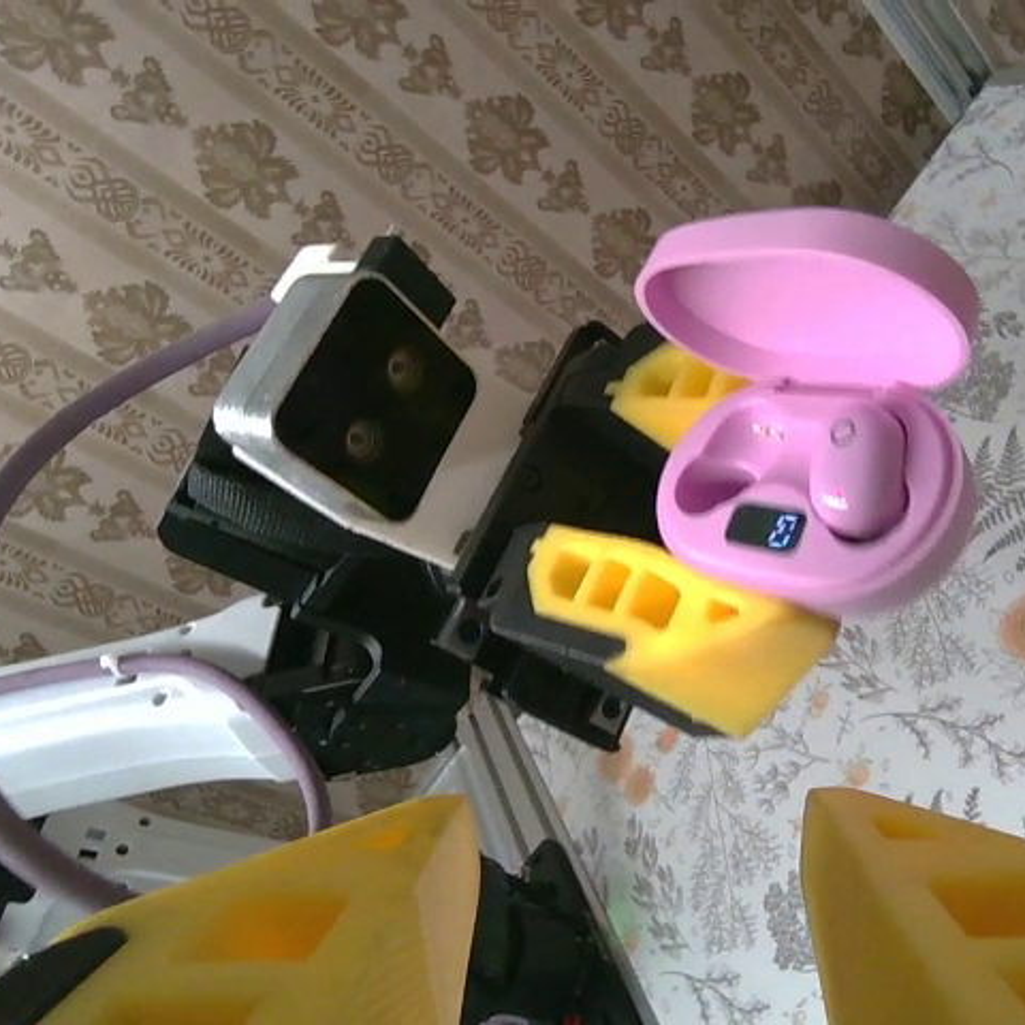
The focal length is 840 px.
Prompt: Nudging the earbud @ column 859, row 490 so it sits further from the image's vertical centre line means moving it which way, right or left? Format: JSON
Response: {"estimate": "right"}

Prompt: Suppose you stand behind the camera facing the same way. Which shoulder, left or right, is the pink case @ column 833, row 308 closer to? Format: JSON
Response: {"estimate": "right"}

